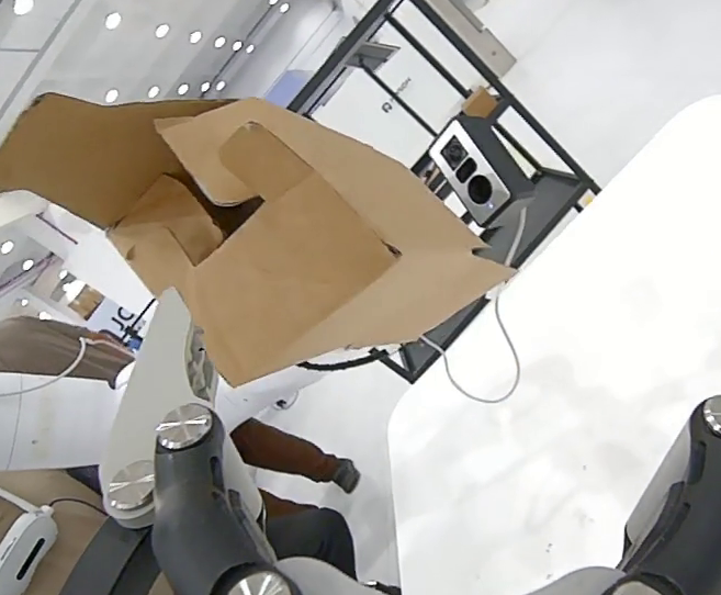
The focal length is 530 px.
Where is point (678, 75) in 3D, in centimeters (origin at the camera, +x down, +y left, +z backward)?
(-86.9, -122.0, -183.7)

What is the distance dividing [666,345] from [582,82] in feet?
9.002

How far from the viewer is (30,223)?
5.339 metres

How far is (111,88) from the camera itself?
6046 millimetres

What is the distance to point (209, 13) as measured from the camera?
5870mm

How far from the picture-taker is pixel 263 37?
5.666 meters

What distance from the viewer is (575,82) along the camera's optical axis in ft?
9.098

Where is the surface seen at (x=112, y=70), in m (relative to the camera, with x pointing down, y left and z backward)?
(-2.356, 2.628, -5.899)

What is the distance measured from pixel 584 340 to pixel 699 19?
7.420ft

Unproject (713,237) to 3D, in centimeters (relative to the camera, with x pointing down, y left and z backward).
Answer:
(-4.8, -30.5, -41.7)

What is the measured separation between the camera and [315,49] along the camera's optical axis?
17.684 feet

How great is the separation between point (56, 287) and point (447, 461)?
19.207 ft

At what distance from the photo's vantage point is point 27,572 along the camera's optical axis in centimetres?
95.5

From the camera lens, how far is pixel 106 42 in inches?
220.72

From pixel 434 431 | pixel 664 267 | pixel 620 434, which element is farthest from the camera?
pixel 434 431

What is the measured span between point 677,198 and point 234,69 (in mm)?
6055

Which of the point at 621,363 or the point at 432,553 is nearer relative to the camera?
the point at 621,363

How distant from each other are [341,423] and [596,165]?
1703 mm

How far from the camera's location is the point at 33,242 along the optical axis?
5.656 meters

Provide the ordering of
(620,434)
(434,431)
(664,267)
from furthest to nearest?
(434,431)
(664,267)
(620,434)

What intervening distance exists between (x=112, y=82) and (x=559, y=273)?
6532mm
